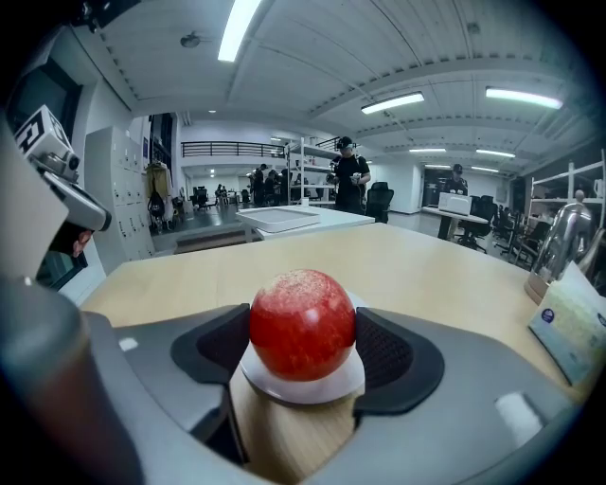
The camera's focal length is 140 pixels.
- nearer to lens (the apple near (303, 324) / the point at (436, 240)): the apple near (303, 324)
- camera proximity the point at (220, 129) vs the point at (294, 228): the point at (294, 228)
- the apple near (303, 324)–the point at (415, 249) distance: 40.2 cm
